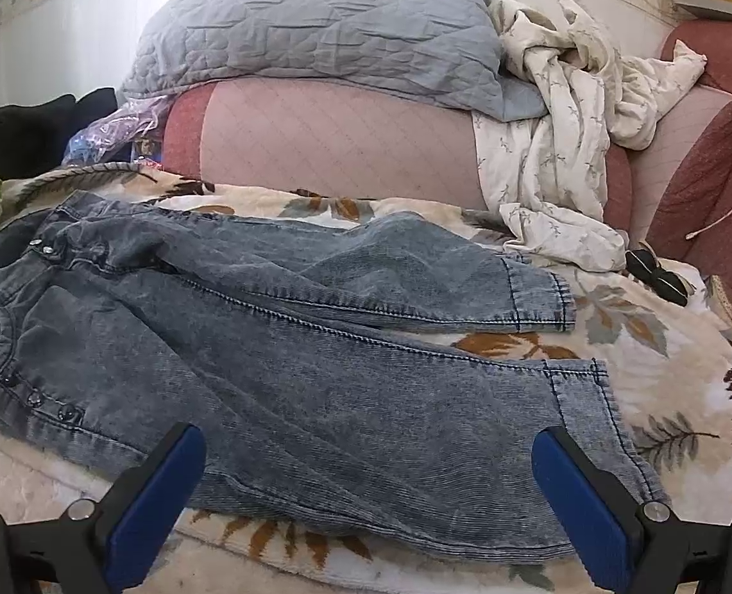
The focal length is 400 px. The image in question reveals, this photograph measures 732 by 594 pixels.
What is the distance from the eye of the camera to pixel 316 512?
0.169 m

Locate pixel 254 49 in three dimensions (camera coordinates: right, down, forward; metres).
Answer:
(-0.162, -0.363, 0.477)

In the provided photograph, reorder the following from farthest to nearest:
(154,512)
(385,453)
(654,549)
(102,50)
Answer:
(102,50)
(385,453)
(154,512)
(654,549)

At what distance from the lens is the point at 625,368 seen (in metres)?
0.306

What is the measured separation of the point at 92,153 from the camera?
0.534 meters

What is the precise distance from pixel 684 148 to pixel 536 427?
60.4cm

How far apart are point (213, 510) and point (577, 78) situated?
0.668 m

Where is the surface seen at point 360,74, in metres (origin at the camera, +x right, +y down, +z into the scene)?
(-0.007, -0.322, 0.503)

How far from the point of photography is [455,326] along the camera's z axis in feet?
1.090

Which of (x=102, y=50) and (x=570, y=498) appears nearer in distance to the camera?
(x=570, y=498)

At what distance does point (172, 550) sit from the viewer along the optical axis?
15.5 cm

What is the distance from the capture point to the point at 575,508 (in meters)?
0.076

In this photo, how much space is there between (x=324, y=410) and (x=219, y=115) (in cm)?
49.0

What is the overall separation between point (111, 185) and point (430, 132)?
1.609ft

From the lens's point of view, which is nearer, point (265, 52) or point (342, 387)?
point (342, 387)

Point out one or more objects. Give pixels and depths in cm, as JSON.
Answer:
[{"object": "grey-blue denim pants", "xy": [263, 359], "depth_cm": 27.9}]

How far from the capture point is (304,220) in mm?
490

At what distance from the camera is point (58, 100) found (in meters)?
0.595
